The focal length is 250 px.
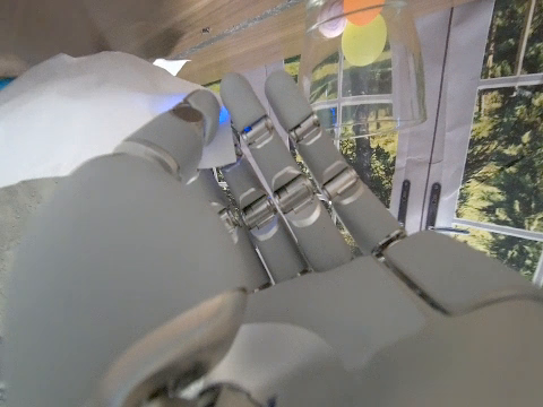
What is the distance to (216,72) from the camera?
551mm

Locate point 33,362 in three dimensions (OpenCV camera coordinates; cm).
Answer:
(-3.5, 2.2, 3.6)

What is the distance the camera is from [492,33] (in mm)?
359

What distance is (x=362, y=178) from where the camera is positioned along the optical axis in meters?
0.52

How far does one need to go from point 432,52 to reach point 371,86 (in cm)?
32.9

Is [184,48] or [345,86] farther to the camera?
[184,48]

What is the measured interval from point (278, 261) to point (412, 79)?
14.7cm

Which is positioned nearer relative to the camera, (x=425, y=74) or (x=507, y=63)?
(x=507, y=63)

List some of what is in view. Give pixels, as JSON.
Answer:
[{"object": "paper", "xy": [45, 114]}]

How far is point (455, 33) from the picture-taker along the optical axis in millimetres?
379

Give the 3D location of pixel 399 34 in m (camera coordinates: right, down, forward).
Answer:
(0.084, -0.101, 0.169)

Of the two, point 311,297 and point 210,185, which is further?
point 210,185

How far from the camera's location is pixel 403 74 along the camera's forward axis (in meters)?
0.17

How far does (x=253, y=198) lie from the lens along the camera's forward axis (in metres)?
0.12

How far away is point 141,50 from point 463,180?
489 millimetres

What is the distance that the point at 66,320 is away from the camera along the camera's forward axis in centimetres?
3.8

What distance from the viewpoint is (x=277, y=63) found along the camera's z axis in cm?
55.0
